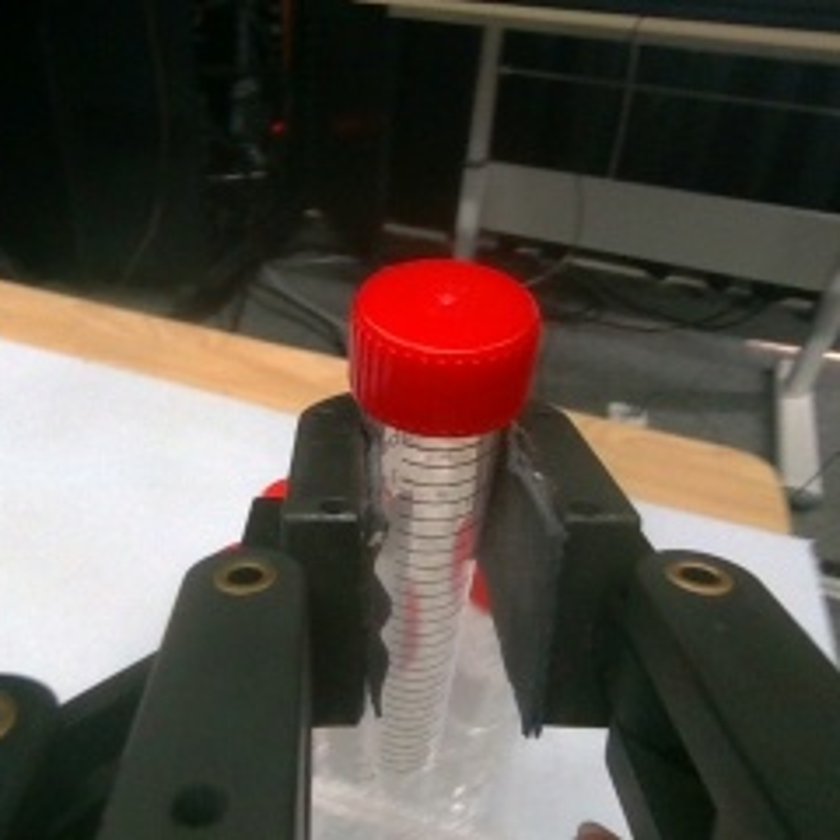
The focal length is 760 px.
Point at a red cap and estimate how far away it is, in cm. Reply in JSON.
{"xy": [442, 341], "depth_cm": 7.5}
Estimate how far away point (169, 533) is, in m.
0.342
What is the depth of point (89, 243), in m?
1.603
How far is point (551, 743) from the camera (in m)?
0.263
